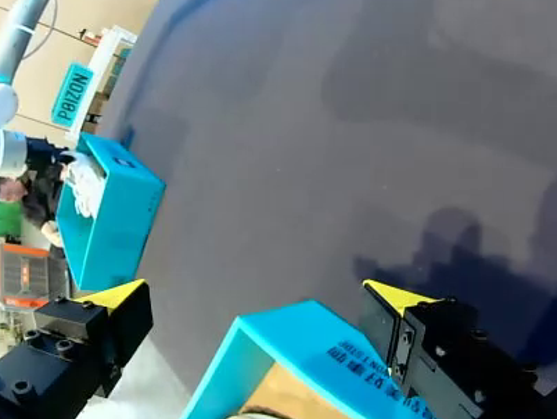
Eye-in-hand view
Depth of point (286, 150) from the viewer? Its depth is about 43.7 centimetres.
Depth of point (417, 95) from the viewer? Its depth is about 32.6 centimetres.
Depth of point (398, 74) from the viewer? Its depth is about 34.2 centimetres.
